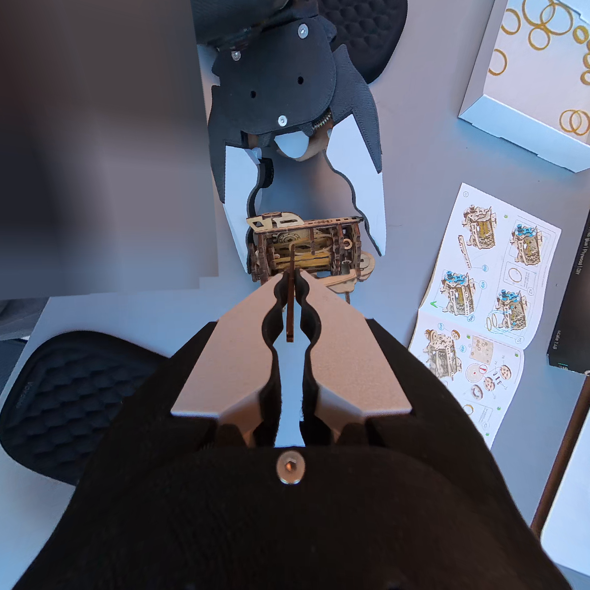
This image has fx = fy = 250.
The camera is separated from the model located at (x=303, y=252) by 0.198 m.
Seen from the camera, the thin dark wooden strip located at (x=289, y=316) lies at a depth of 0.135 m.
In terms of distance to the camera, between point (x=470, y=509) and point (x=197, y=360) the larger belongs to point (x=197, y=360).
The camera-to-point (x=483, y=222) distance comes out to 0.286 m.
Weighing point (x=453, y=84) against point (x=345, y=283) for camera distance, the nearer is point (x=345, y=283).
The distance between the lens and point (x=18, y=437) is 0.209 m.
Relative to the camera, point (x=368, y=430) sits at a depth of 0.061 m.
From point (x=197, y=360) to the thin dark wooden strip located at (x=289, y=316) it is 0.064 m.
